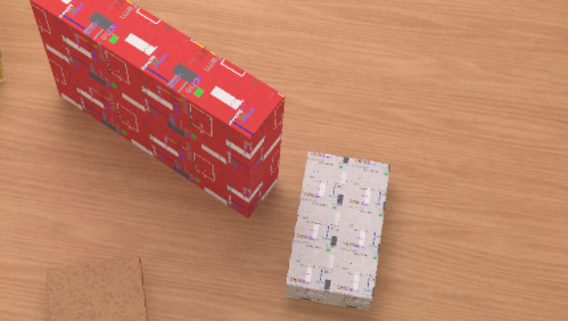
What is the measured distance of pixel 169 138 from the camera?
1.096 m

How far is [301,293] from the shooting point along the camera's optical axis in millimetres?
1088

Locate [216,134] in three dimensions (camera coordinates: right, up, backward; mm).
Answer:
(-67, 26, -1008)

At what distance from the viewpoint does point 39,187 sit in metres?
1.150

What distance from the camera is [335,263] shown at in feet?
3.555

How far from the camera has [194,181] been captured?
1153 mm

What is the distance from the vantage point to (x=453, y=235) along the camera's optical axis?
1146 millimetres

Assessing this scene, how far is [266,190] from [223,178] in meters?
0.070

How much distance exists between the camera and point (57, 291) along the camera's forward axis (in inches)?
42.19

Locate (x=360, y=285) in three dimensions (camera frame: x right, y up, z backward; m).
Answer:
(0.081, -0.133, -1.073)

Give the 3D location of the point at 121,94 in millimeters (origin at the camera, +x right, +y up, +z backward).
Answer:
(-175, 71, -1081)

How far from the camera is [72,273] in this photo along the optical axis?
1.081m

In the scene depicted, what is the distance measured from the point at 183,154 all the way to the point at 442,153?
30.8 centimetres

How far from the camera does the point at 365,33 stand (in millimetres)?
1262
